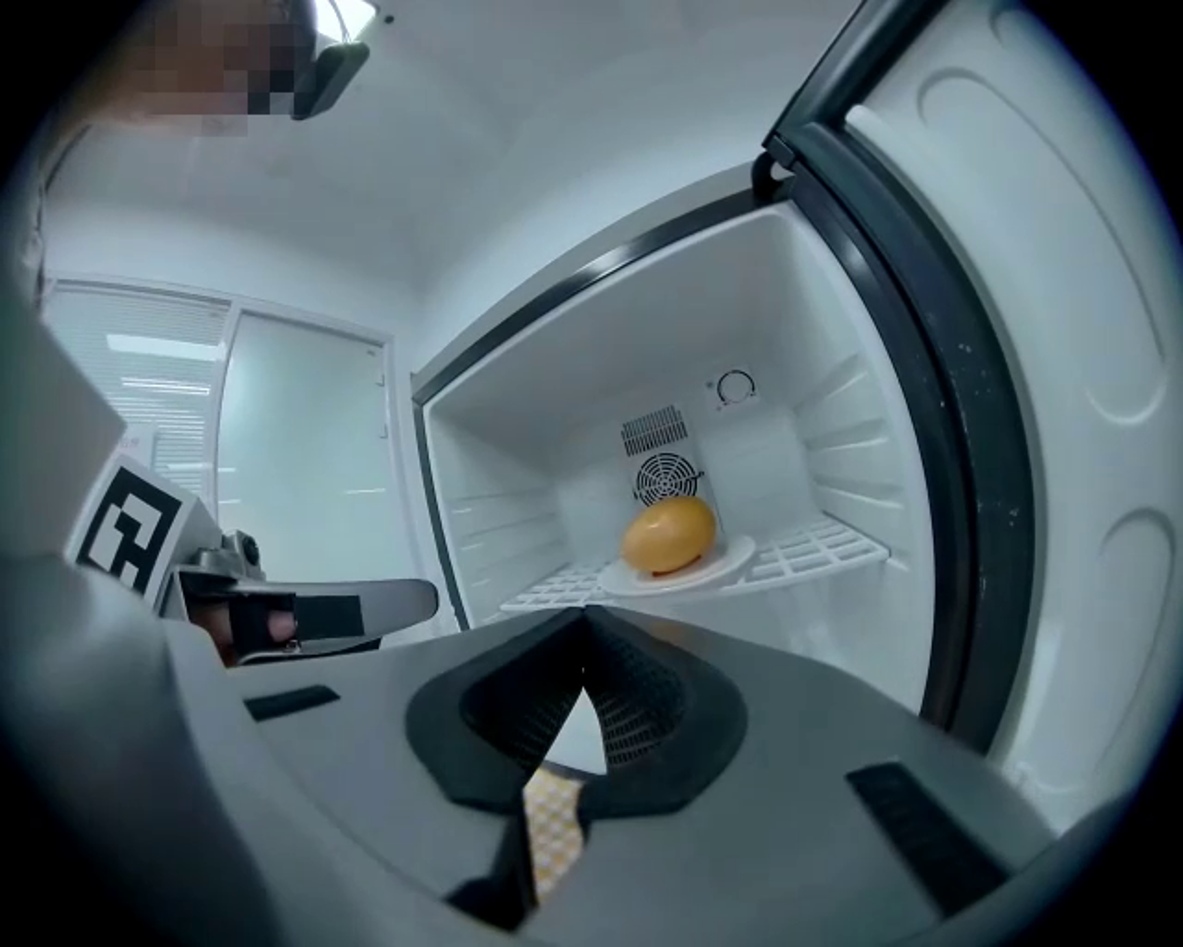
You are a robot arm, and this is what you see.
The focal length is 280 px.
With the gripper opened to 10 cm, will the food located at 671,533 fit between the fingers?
Yes.
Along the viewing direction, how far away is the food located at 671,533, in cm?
Depth: 22.9 cm.
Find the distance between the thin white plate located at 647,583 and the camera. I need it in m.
It's roughly 0.235 m from the lens.
